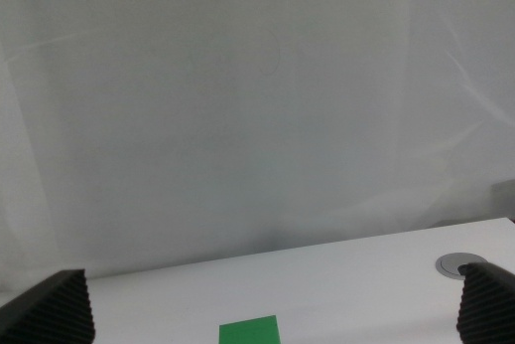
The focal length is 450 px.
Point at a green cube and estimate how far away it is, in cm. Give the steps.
Position in the image: (248, 337)
Opposite edges: (219, 337), (278, 337)
Apparent size = 278 - 219 = 59 px
Physical size: about 5.1 cm
Depth = focal length * physical size / apparent size = 450 * 5.1 / 59 = 38.9 cm
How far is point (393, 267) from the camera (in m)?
0.53
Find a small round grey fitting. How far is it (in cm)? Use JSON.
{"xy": [451, 263], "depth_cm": 51.9}
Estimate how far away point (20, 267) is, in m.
0.62
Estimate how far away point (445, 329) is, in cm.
42.2
